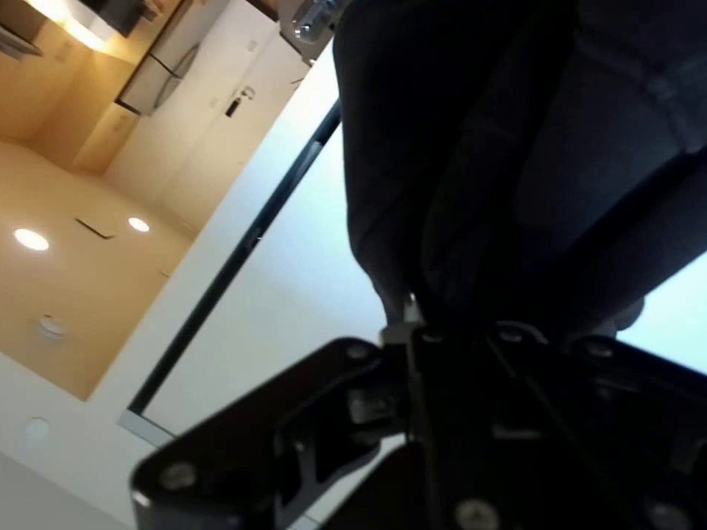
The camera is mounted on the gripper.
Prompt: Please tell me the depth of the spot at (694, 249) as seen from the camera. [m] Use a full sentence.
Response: From the viewpoint of this photo, the spot at (694, 249) is 0.14 m away.

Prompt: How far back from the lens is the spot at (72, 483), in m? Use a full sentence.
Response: The spot at (72, 483) lies at roughly 1.70 m from the camera.

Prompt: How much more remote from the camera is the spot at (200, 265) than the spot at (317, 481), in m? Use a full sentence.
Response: The spot at (200, 265) is more remote from the camera than the spot at (317, 481) by 1.49 m.

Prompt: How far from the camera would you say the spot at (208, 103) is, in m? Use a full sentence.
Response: The depth of the spot at (208, 103) is 4.50 m.

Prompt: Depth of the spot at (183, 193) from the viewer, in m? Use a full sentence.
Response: In camera coordinates, the spot at (183, 193) has a depth of 4.43 m.

